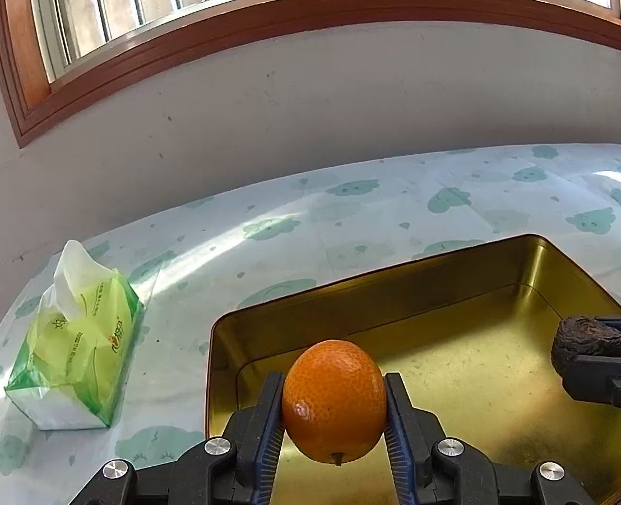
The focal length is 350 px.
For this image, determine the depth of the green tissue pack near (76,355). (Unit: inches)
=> 7.9
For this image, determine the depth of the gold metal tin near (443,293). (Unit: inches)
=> 9.1
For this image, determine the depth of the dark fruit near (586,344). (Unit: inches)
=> 4.1
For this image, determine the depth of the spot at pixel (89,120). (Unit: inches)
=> 21.1
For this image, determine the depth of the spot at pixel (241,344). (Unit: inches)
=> 8.5
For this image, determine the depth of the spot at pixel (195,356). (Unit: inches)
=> 9.7
